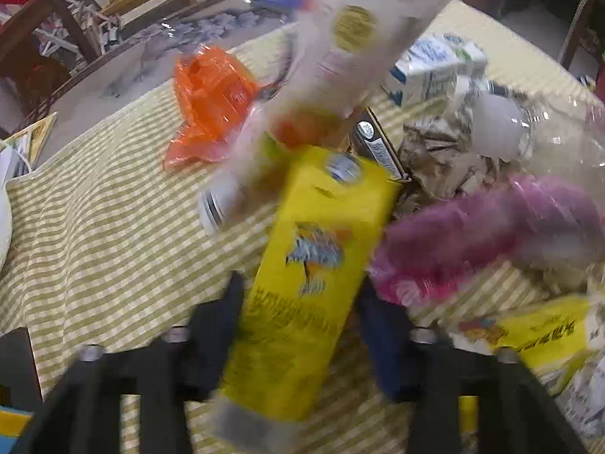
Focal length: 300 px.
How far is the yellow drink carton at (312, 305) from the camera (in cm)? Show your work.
Physical span ≈ 3.4 cm
Opposite edges: (253, 285), (346, 318)
Apparent span = √((346 − 253)² + (318 − 285)²) = 99 px
Depth = focal length × physical span / apparent span = 300 × 3.4 / 99 = 10.3 cm
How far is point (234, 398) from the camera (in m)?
0.092
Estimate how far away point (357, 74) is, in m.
0.090
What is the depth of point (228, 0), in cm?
42.1
